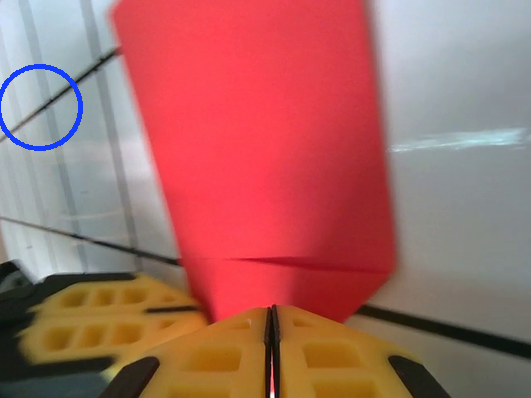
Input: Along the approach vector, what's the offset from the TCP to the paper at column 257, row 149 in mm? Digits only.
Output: 29
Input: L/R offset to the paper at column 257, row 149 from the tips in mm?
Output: left 5
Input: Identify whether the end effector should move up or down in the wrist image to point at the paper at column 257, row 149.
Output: up
